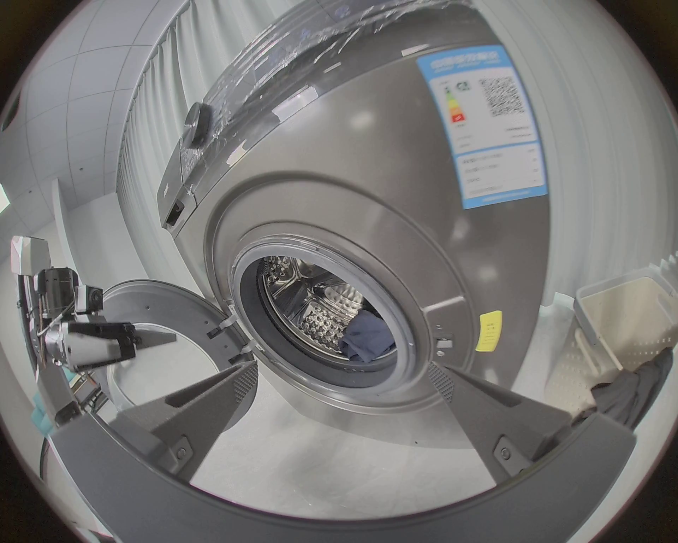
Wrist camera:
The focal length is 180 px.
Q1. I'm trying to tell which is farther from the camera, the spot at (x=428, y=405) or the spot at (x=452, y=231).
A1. the spot at (x=428, y=405)

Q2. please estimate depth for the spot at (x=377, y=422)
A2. 34.1 centimetres

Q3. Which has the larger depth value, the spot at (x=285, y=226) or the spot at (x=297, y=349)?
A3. the spot at (x=297, y=349)

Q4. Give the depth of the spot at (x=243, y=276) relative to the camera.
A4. 27.8 centimetres

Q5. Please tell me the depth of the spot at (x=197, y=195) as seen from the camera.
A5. 21.2 centimetres

